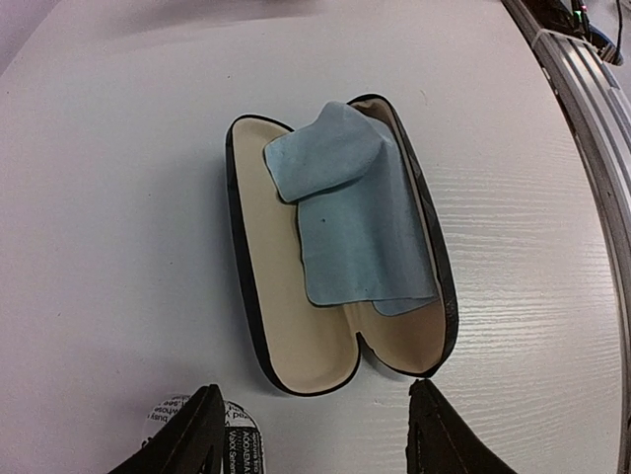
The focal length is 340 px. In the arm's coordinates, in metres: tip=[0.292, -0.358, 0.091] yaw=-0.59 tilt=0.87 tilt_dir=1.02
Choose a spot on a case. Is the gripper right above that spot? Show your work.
Case: at (306, 343)
Where the gripper would land: (311, 395)
Gap right in the picture ≈ -0.003 m
Gap up in the picture ≈ 0.027 m
Picture right, in the arm's axes = (cos(yaw), sin(yaw)) = (cos(-0.59), sin(-0.59)) = (0.831, -0.556)
Picture up, in the arm's axes = (-sin(yaw), cos(yaw)) = (0.556, 0.831)
Move = gap right * picture right + gap up * picture up = -0.003 * (0.831, -0.556) + 0.027 * (0.556, 0.831) = (0.013, 0.024) m
Goal = tip + move = (0.292, -0.358) + (0.013, 0.024) = (0.305, -0.334) m
Distance to move = sqrt(0.013^2 + 0.024^2) = 0.027 m
Lined up (within 0.02 m)? 0.027 >= 0.02, so no
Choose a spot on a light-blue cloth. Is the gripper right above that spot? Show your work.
Light-blue cloth: at (338, 165)
Where the gripper would land: (311, 395)
Gap right in the picture ≈ 0.016 m
Gap up in the picture ≈ 0.122 m
Picture right, in the arm's axes = (cos(yaw), sin(yaw)) = (cos(-0.59), sin(-0.59)) = (0.831, -0.556)
Picture up, in the arm's axes = (-sin(yaw), cos(yaw)) = (0.556, 0.831)
Move = gap right * picture right + gap up * picture up = 0.016 * (0.831, -0.556) + 0.122 * (0.556, 0.831) = (0.081, 0.092) m
Goal = tip + move = (0.292, -0.358) + (0.081, 0.092) = (0.373, -0.266) m
Distance to move = sqrt(0.081^2 + 0.092^2) = 0.123 m
Lined up (within 0.02 m)? 0.123 >= 0.02, so no
